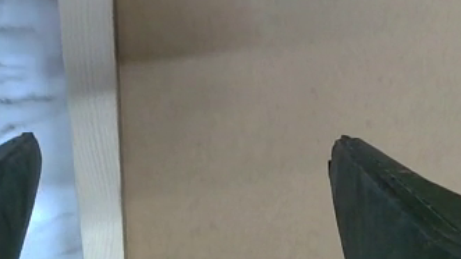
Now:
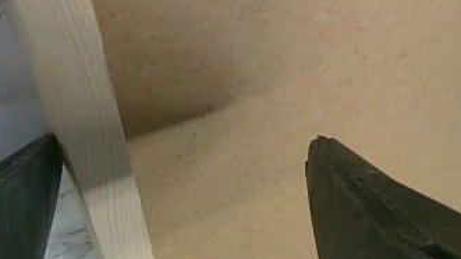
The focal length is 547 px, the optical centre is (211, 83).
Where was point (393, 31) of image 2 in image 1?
hidden
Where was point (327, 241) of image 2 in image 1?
on the gripper
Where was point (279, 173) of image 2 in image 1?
out of view
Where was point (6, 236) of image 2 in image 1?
on the gripper
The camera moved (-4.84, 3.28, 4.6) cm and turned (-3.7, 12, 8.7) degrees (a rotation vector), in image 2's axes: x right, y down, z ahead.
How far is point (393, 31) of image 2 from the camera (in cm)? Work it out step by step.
In image 1: hidden, so can't triangulate
Depth ≈ 20.0 cm
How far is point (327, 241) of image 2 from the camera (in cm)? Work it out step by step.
In image 1: it moves with the camera, so can't triangulate
Depth ≈ 12.2 cm
